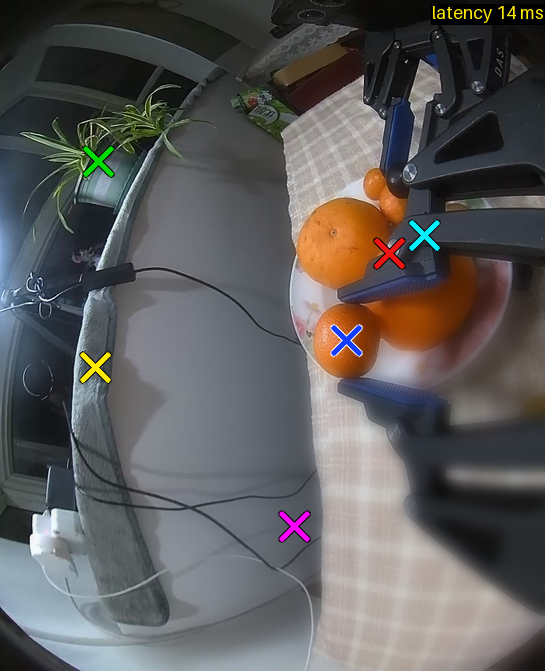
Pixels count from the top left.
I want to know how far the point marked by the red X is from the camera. 79 mm
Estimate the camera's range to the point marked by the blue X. 110 mm
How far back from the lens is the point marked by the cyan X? 62 mm
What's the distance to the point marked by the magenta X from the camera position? 347 mm
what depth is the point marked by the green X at 298 mm
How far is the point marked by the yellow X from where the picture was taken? 220 mm
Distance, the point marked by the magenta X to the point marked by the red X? 432 mm
